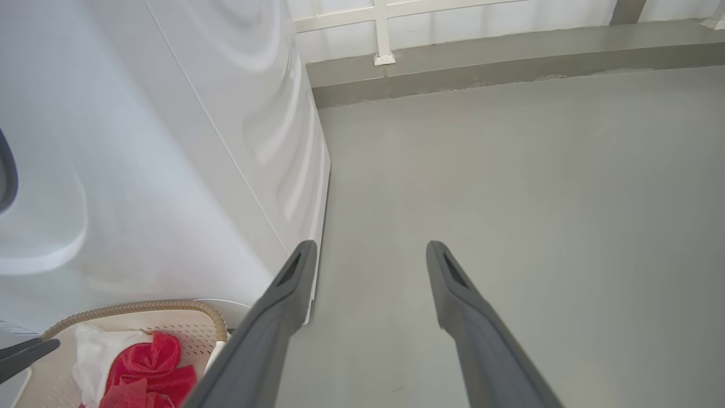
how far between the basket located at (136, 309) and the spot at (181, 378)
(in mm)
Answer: 109 mm
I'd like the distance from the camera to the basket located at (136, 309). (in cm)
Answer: 35.9 cm
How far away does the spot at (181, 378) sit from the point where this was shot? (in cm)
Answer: 36.1 cm
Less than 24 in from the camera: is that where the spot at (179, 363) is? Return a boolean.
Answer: true
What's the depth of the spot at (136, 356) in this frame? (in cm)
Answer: 34.3 cm
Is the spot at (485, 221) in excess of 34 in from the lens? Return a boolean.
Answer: false
